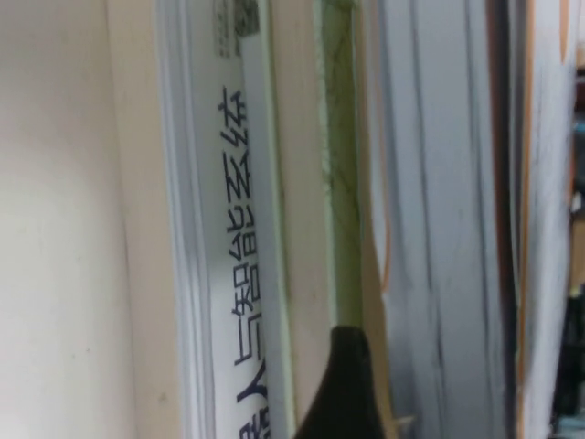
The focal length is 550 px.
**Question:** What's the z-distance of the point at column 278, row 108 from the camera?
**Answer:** 19.1 centimetres

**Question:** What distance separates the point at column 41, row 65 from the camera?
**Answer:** 19.1 centimetres

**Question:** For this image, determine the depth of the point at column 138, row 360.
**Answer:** 21.3 centimetres

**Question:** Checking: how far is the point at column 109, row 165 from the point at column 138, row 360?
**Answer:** 7.5 centimetres

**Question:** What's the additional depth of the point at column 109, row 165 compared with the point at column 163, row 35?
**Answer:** 2.8 centimetres

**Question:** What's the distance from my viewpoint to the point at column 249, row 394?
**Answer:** 20.5 centimetres

